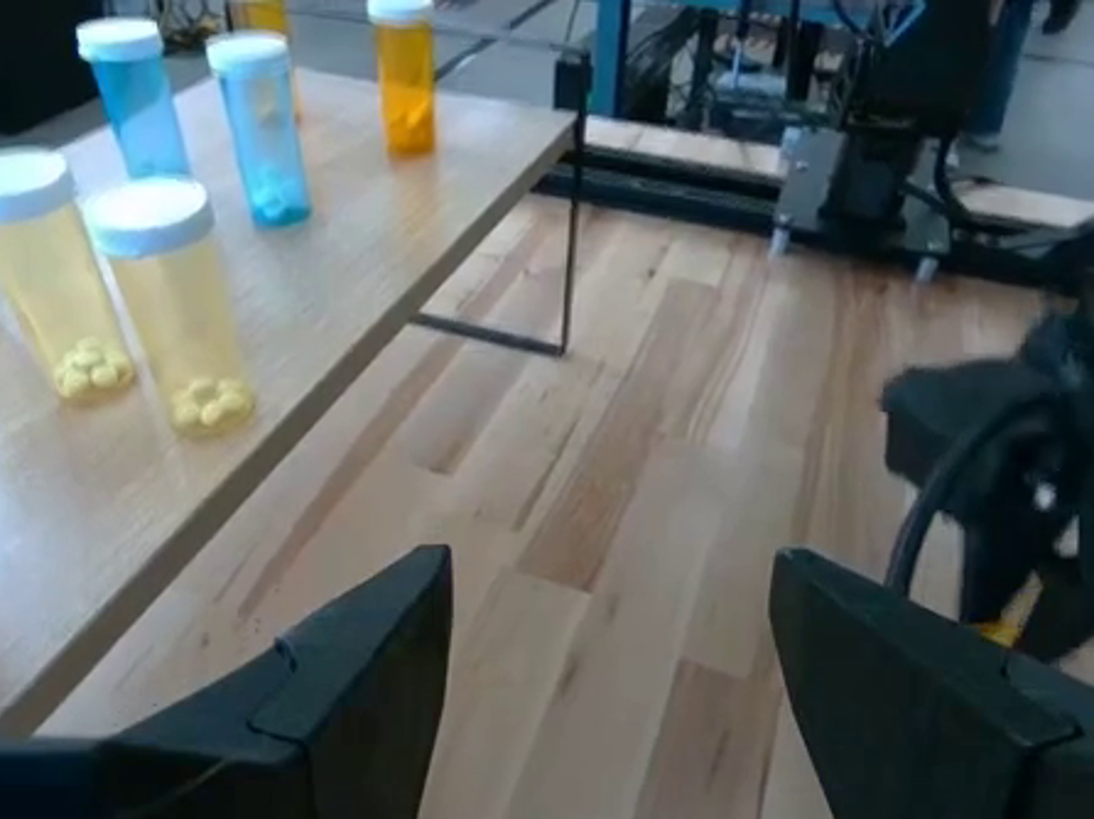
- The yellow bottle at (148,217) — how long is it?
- 6.5 centimetres
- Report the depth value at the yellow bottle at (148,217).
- 17.6 centimetres
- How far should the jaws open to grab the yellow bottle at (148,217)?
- 2.4 centimetres
